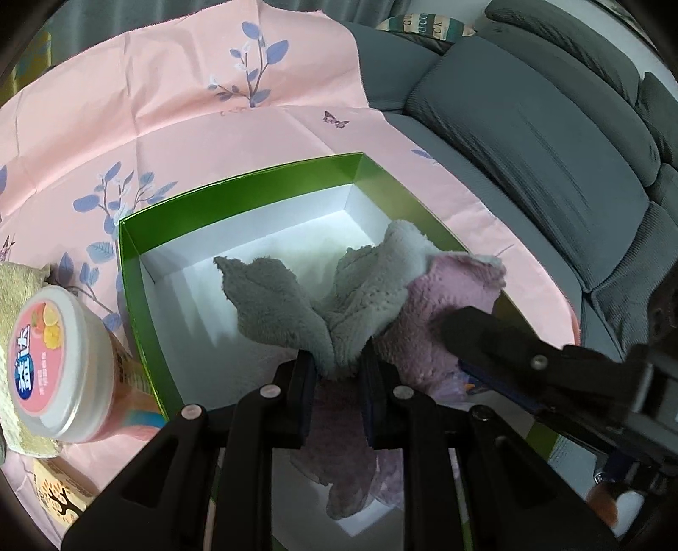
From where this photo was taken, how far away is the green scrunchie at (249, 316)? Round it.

This image doesn't seem to have a green scrunchie in it.

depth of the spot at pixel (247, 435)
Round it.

The spot at pixel (247, 435) sits about 6 cm away.

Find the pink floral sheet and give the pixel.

(169, 106)

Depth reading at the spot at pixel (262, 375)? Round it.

Close to 15 cm.

